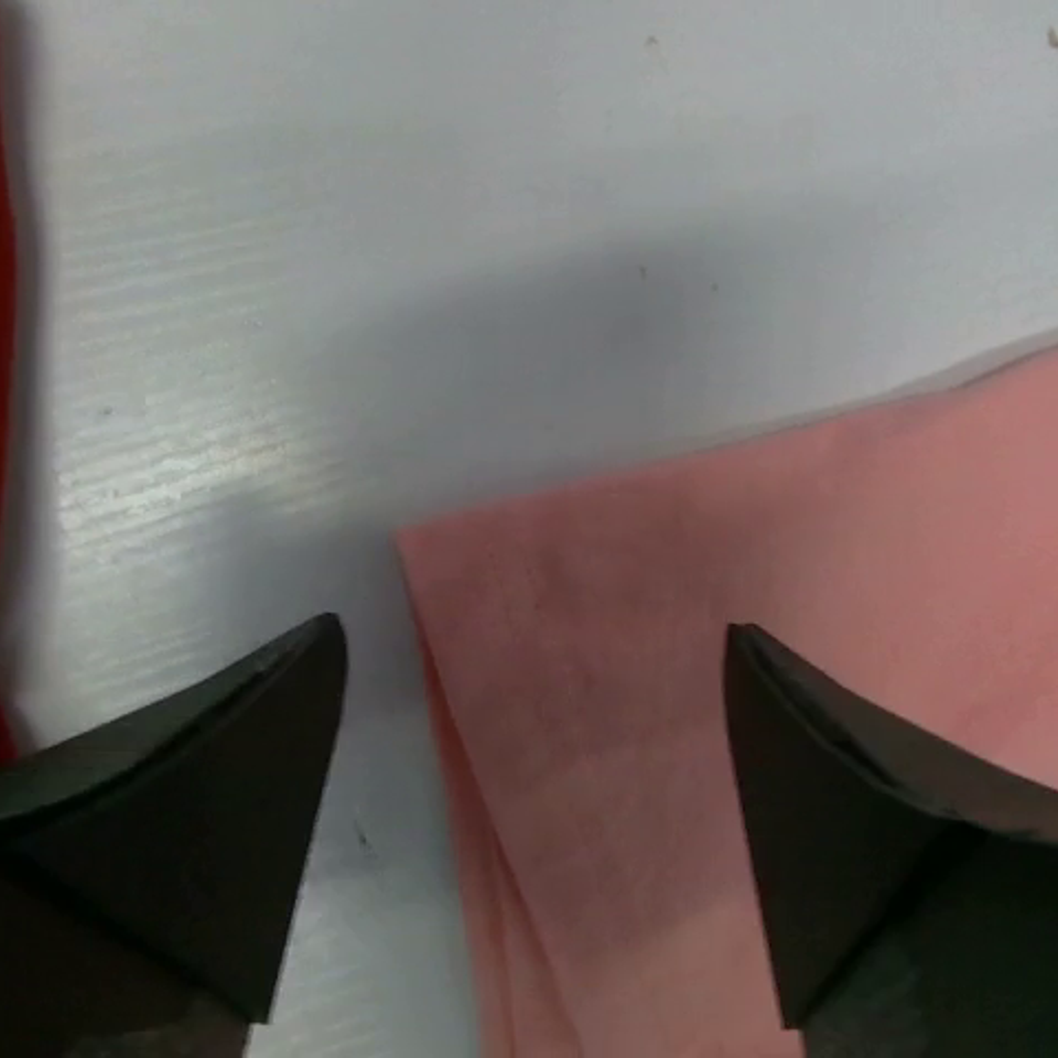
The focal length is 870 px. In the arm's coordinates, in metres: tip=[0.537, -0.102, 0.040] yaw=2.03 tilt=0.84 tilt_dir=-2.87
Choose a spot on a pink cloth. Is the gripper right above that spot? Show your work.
Pink cloth: at (1021, 556)
Spot straight below the gripper: (513, 616)
Offset right in the image ≈ 0.112 m
Offset up in the image ≈ 0.012 m
Image right, in the arm's axes = (cos(yaw), sin(yaw)) = (cos(2.03), sin(2.03)) = (-0.443, 0.896)
Image up, in the arm's axes = (-sin(yaw), cos(yaw)) = (-0.896, -0.443)
Move = offset right * image right + offset up * image up = 0.112 * (-0.443, 0.896) + 0.012 * (-0.896, -0.443) = (-0.060, 0.095) m
Target = tip + move = (0.537, -0.102) + (-0.060, 0.095) = (0.477, -0.007) m
Distance to move = sqrt((-0.060)^2 + 0.095^2) = 0.112 m
Lined up (within 0.02 m)? 0.112 >= 0.02, so no
